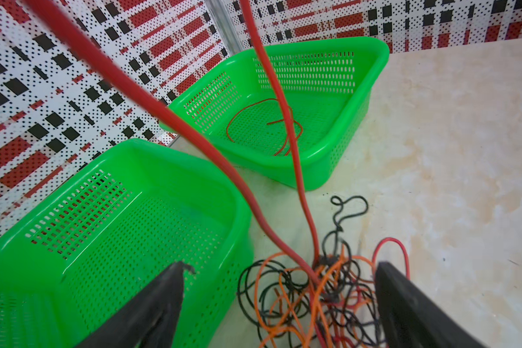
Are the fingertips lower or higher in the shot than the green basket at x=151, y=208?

Lower.

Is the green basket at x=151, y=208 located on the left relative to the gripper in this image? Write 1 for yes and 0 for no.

1

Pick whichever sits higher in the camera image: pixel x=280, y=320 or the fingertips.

The fingertips.

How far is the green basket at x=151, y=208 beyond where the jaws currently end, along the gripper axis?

Approx. 247 millimetres.

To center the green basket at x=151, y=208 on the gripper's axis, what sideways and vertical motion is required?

Left by 227 millimetres / down by 179 millimetres.

